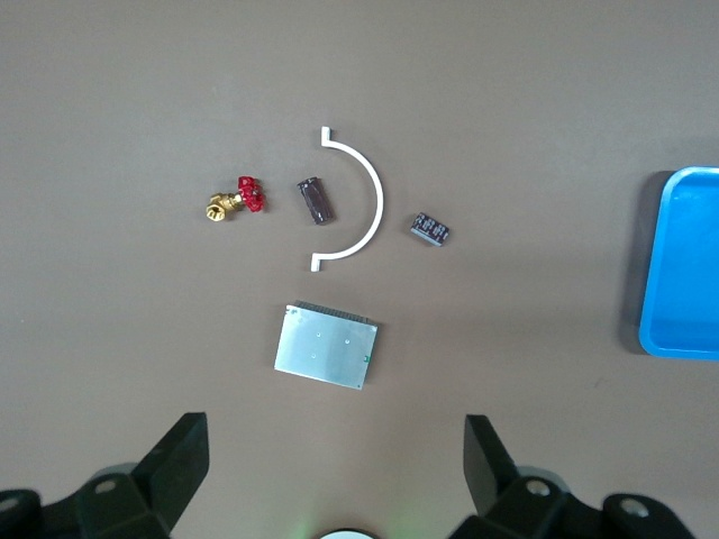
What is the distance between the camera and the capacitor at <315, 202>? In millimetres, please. Roughly 600 mm.
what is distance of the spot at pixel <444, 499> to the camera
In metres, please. Roughly 0.694 m.
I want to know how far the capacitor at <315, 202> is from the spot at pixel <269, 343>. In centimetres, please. Roughly 22.5 cm.
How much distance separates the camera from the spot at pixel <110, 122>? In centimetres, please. Roughly 61.2 cm.
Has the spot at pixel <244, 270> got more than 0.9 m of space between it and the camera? No.
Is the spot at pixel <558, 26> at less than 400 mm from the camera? No.
